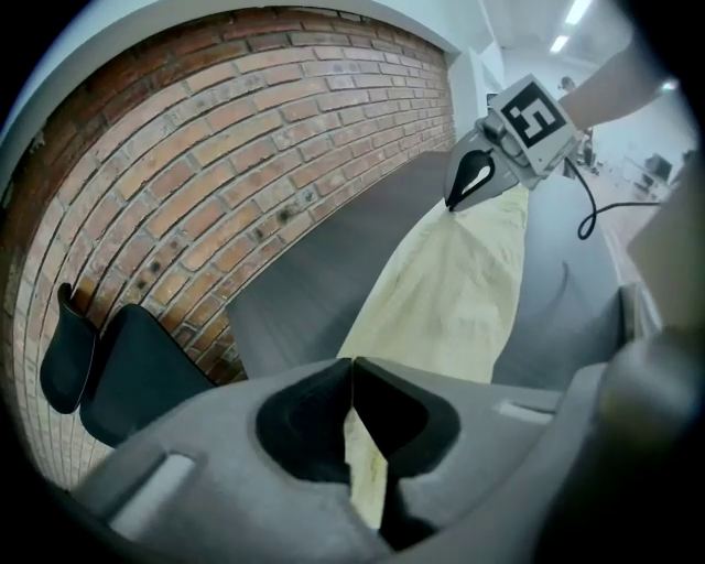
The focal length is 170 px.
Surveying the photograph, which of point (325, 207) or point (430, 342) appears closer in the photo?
point (430, 342)

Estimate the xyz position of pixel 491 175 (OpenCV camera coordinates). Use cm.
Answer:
(17.6, -12.7, 15.3)

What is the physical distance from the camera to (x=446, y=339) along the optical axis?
0.634ft

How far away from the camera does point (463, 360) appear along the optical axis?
170 millimetres

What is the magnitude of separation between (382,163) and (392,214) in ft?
1.127

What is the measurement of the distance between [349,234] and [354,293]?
0.629 feet

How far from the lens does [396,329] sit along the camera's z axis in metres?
0.224

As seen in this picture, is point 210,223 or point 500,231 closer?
point 500,231

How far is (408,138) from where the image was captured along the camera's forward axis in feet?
2.108

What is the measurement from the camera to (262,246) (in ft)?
1.410

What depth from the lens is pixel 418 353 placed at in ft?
0.625

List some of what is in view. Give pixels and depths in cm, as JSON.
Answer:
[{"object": "pants", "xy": [441, 297], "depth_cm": 24.0}, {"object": "brick wall", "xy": [255, 143], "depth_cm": 30.6}]

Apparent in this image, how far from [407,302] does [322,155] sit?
1.574 feet

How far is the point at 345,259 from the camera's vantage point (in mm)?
374

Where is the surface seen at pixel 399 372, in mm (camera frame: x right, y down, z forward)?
(25, 52, 80)

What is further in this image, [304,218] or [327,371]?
[304,218]

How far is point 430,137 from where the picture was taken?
2.478 ft

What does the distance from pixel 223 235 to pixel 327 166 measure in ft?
1.189
